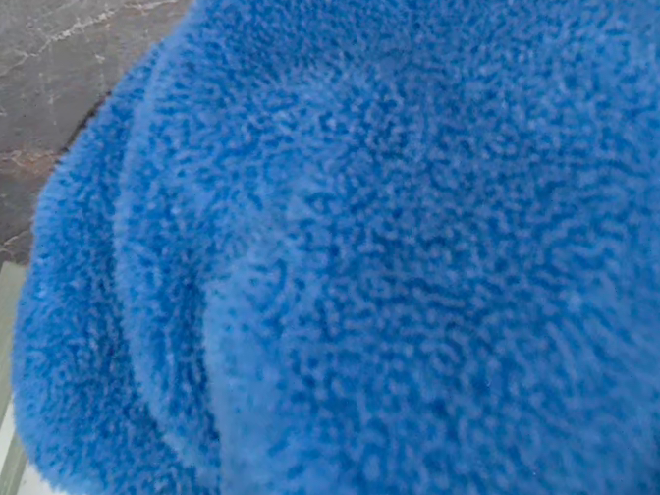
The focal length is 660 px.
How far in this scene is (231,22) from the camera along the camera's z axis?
0.297 ft

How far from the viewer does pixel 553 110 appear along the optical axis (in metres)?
0.080

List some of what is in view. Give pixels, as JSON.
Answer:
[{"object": "royal-blue cloth", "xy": [516, 206]}]

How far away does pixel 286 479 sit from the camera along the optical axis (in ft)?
0.217

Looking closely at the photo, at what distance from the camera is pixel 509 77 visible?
8.3 centimetres

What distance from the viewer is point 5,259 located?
0.844ft
